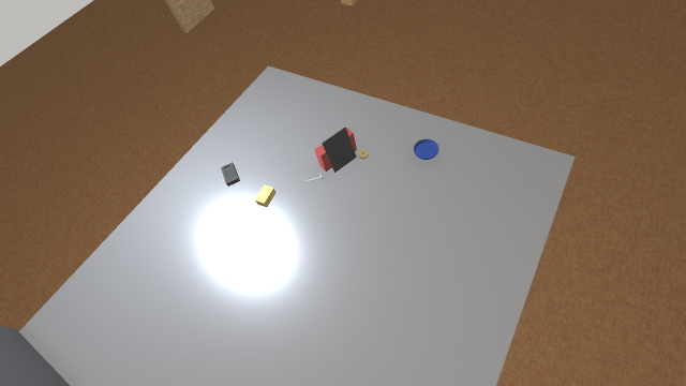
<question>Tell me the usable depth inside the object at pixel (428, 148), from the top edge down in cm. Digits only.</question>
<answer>1.2</answer>
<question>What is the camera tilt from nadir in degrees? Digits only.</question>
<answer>33</answer>
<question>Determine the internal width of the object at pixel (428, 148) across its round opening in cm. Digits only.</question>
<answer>7.6</answer>
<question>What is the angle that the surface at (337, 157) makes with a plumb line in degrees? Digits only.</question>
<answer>13</answer>
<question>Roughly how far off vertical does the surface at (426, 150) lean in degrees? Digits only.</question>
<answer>89</answer>
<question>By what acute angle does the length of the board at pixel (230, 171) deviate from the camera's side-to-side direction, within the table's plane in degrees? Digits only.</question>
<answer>65</answer>
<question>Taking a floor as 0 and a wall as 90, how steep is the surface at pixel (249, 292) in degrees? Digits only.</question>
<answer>0</answer>
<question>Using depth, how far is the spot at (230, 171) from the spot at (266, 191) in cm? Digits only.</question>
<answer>18.2</answer>
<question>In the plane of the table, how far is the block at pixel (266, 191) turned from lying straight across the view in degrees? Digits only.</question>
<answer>66</answer>
